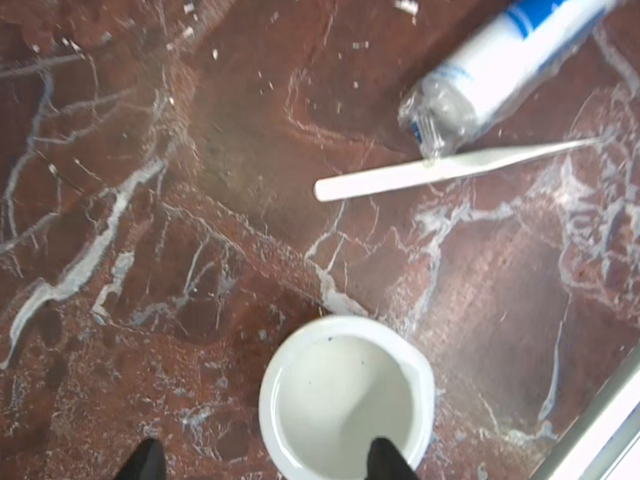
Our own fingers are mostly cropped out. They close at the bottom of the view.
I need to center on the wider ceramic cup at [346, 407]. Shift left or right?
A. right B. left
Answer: A. right
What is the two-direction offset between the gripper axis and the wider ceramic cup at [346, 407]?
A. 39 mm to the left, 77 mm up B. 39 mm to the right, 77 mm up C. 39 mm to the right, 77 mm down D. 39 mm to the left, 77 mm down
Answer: C. 39 mm to the right, 77 mm down
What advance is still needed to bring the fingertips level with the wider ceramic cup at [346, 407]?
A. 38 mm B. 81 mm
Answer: B. 81 mm
